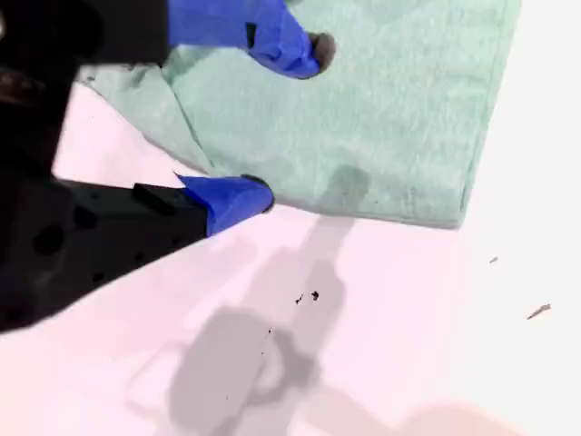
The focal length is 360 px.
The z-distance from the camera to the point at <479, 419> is 0.09 m.
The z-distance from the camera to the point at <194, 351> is 0.14 m.
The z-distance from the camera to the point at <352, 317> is 0.12 m.
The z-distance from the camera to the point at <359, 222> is 0.12 m.
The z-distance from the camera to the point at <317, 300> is 0.12 m.
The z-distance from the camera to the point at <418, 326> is 0.11 m.
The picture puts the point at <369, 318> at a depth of 0.11 m.
